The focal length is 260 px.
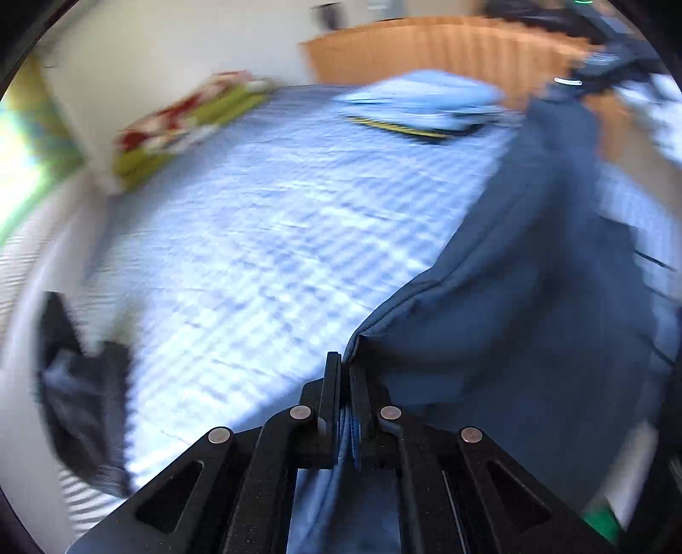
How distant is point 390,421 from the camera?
0.07m

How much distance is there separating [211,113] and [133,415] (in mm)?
1283

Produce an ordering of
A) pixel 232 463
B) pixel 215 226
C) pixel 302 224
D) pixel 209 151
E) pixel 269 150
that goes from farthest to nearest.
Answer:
pixel 209 151 > pixel 269 150 > pixel 215 226 > pixel 302 224 > pixel 232 463

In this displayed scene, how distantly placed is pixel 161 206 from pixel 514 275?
0.83 meters

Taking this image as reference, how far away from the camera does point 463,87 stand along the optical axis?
14.51 inches

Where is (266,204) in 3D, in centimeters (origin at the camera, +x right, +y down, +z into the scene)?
(-12.7, -14.5, 40.8)

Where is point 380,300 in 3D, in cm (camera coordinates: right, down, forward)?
(3.7, 0.9, 25.8)

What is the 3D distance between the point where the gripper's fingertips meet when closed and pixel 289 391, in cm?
12.6

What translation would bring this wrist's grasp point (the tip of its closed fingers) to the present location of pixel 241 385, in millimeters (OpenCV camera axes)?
(-104, 63, 114)

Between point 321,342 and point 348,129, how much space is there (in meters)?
0.48

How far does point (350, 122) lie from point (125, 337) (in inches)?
25.60

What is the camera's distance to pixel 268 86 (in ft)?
4.27

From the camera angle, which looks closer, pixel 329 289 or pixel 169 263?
pixel 329 289

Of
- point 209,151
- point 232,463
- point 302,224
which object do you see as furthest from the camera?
point 209,151

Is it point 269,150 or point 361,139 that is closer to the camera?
point 361,139

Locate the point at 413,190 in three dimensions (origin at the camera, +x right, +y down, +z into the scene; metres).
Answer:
(0.097, -0.138, 0.334)

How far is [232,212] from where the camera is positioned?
1.402ft

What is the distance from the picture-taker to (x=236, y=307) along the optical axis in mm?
301

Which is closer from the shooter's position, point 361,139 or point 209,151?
point 361,139

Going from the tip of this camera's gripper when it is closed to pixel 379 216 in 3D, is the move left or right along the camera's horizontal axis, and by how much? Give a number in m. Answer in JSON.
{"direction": "right", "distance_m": 0.047}

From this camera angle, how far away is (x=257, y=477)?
0.05m

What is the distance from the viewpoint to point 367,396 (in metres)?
0.09

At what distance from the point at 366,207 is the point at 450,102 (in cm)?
26.9

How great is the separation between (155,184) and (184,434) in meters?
1.10

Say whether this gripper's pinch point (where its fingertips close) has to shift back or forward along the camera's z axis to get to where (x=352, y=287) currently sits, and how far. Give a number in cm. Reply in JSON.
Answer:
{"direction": "forward", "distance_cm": 14.3}

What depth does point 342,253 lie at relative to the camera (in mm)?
304

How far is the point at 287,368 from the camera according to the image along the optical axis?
24.4 cm
